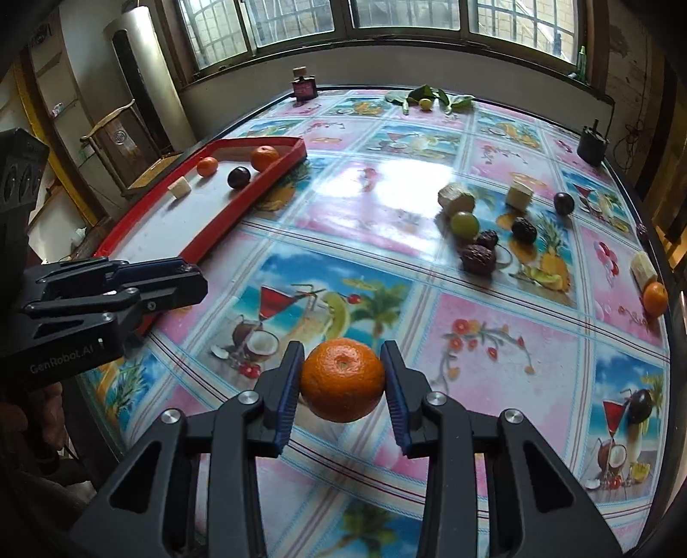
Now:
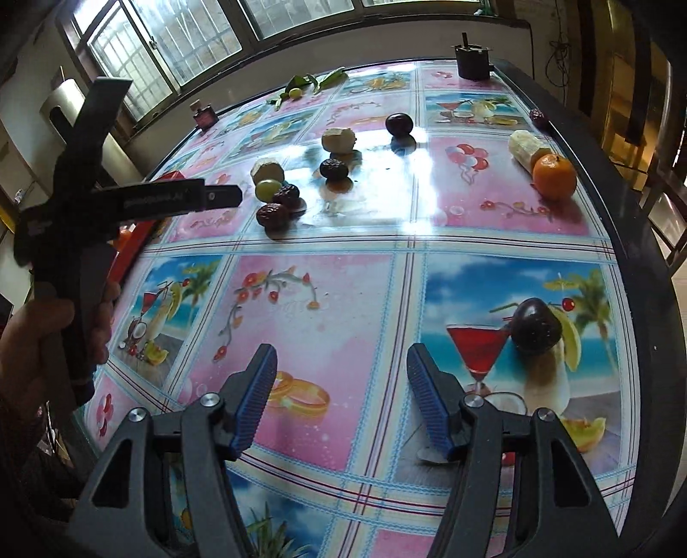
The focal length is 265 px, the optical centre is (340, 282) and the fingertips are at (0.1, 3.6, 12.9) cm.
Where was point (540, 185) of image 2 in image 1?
[647, 303]
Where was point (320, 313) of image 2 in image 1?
[535, 379]
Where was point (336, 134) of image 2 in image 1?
[526, 193]
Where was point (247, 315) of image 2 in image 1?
[465, 368]
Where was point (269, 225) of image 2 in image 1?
[478, 269]
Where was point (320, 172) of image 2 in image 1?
[512, 226]
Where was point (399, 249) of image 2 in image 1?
[581, 333]
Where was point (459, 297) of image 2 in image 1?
[609, 380]
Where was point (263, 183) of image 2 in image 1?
[465, 215]
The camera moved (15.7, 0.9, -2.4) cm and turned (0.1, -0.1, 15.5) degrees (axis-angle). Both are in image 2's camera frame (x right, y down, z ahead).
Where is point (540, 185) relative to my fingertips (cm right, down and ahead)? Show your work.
In image 1: (647, 303)
Lens distortion: too large to triangulate
Depth ≈ 14.3 cm
Right of the camera ≈ 14.7 cm
Down from the camera ≈ -7.1 cm
From the fingertips = (right, down, depth) - fingertips = (14.7, -7.1, 14.3) - (0.1, 3.6, 12.9) = (14.6, -10.7, 1.4) cm
Between the fingers? no
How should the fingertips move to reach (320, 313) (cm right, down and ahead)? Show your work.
In image 1: (535, 379)
Lens distortion: too large to triangulate
Depth ≈ 15.7 cm
Right of the camera = (x - centre x) · depth / focal length = (320 - 340) · 15.7 / 265 = -1.2 cm
Down from the camera = (y - centre y) · depth / focal length = (313 - 282) · 15.7 / 265 = 1.8 cm
From the fingertips = (right, down, depth) - fingertips = (-1.2, 1.8, 15.7) - (0.1, 3.6, 12.9) = (-1.3, -1.8, 2.8) cm
Between the fingers? no
